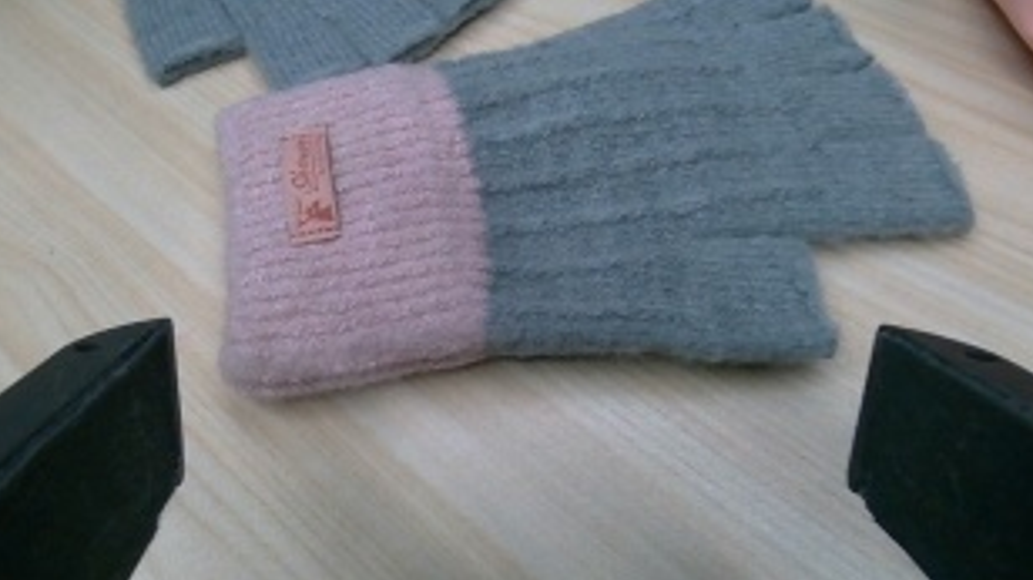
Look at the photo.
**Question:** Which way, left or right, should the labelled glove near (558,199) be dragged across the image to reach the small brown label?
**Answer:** left

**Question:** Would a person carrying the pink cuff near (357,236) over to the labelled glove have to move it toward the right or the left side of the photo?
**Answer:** right

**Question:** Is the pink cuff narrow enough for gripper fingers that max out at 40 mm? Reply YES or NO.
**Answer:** NO

